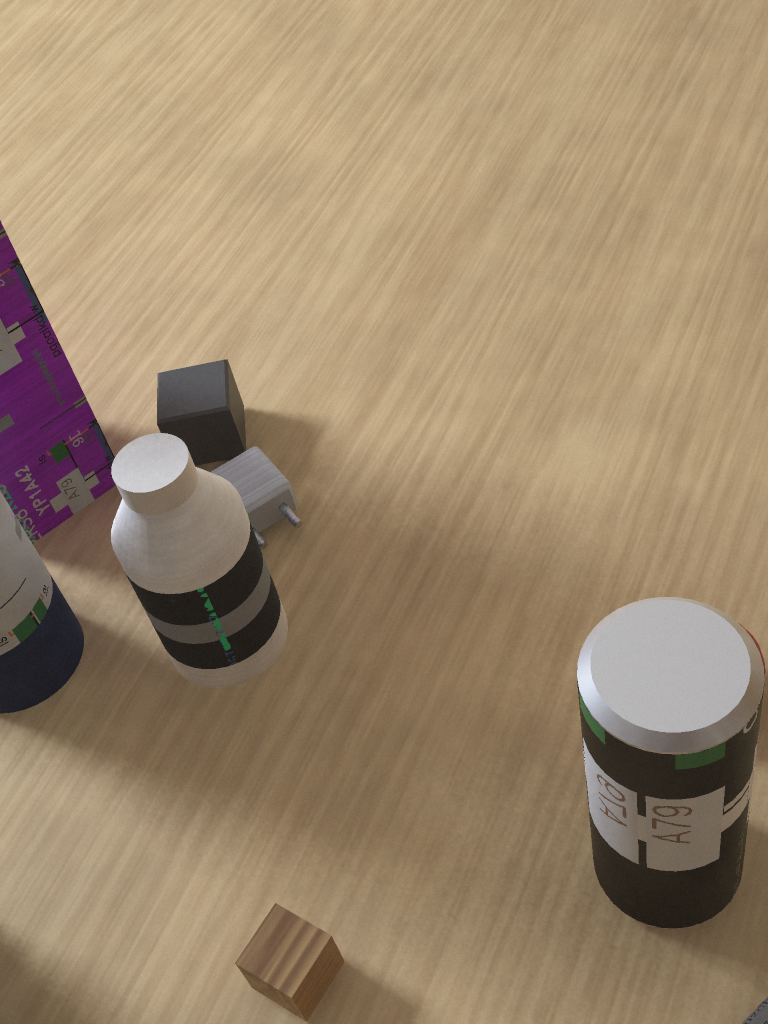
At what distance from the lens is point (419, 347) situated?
0.67 metres

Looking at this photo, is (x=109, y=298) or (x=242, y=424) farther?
(x=109, y=298)

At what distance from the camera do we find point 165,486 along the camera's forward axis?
469mm

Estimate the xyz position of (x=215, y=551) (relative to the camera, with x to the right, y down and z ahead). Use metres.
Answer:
(-0.065, 0.015, 0.490)

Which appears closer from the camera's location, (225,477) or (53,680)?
(53,680)

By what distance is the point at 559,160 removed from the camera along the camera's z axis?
2.458 ft

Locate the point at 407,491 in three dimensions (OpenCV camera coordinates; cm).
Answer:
(1.1, -1.0, 60.3)

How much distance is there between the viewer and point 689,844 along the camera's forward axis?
1.298 ft

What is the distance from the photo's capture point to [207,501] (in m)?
0.49

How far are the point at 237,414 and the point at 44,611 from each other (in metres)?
0.15

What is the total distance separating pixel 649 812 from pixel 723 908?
0.296ft

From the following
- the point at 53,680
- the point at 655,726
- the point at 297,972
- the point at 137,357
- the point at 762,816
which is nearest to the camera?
the point at 655,726

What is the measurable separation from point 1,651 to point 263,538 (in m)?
0.13

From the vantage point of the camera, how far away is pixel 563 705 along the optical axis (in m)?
0.52

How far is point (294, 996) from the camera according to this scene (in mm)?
434

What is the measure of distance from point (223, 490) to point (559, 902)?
0.657 feet

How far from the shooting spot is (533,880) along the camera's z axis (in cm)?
47.1
